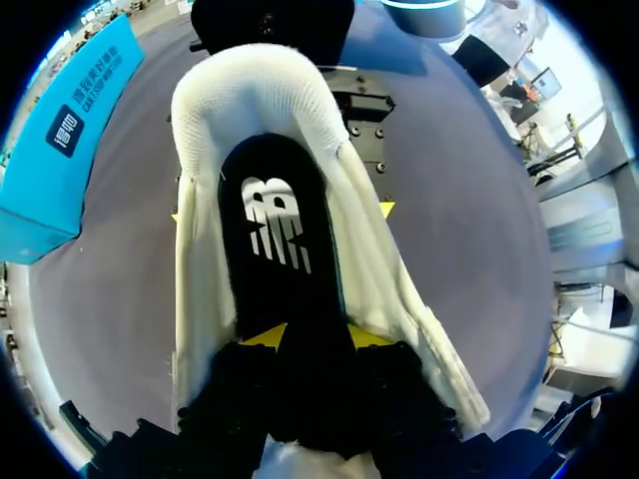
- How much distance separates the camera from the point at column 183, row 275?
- 6.6 cm.
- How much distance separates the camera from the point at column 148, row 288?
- 12.8 cm.
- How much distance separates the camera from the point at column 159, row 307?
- 12.7 cm.
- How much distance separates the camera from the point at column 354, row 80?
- 8.5 cm.
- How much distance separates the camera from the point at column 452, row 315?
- 15.2 cm.
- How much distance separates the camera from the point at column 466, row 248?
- 16.3 cm.
